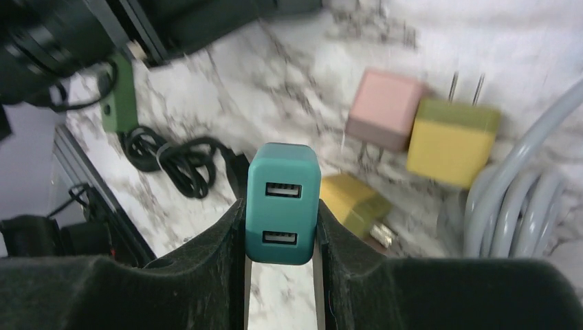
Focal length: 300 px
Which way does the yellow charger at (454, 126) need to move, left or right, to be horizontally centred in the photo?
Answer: left
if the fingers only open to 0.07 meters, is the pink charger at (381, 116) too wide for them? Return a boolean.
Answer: false
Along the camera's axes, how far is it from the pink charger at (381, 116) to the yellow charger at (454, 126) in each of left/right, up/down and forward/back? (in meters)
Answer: 0.033 meters to the right / 0.009 meters down / 0.023 meters back
